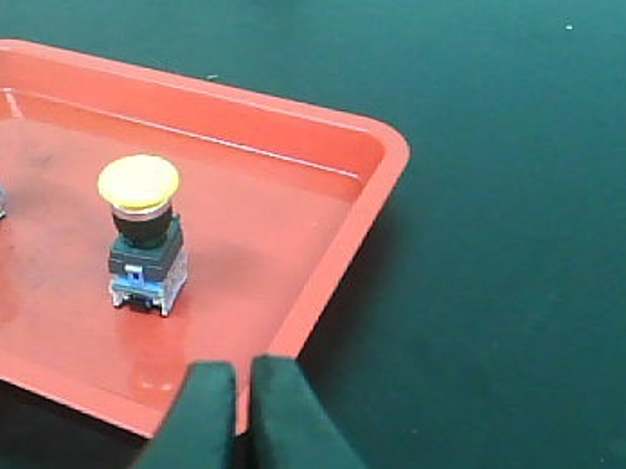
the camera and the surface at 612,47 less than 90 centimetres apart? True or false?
true

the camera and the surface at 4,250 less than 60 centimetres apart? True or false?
true

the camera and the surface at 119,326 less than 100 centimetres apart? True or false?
true

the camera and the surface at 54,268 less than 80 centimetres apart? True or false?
true

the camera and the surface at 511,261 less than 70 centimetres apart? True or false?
true

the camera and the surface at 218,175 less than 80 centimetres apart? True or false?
true

